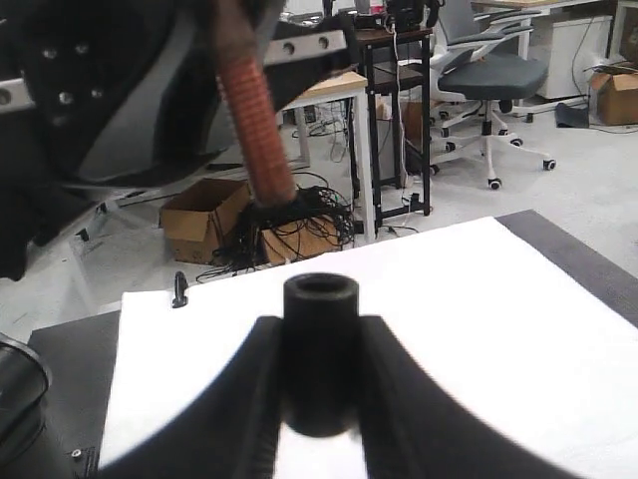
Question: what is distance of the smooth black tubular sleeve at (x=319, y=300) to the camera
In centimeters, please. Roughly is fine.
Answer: 10 cm.

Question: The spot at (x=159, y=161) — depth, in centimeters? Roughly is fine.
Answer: 14 cm.

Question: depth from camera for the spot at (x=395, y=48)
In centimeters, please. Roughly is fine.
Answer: 197 cm.

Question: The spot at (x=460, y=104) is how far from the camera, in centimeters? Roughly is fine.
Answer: 307 cm.

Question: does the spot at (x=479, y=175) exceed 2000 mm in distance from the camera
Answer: Yes.

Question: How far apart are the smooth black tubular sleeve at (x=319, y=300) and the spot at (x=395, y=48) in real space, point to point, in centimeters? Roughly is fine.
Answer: 201 cm.

